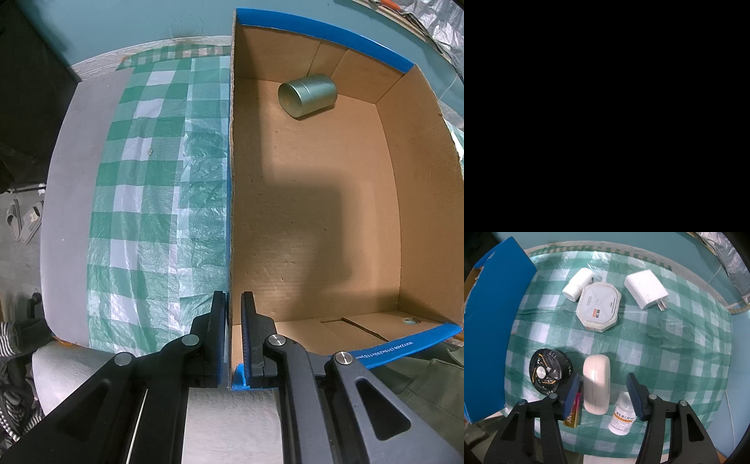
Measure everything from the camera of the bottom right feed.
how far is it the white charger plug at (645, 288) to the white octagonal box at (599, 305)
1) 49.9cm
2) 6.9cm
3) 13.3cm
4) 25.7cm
2

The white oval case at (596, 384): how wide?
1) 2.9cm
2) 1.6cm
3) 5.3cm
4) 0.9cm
1

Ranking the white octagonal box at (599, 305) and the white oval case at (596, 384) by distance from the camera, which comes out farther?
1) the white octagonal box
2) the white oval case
1

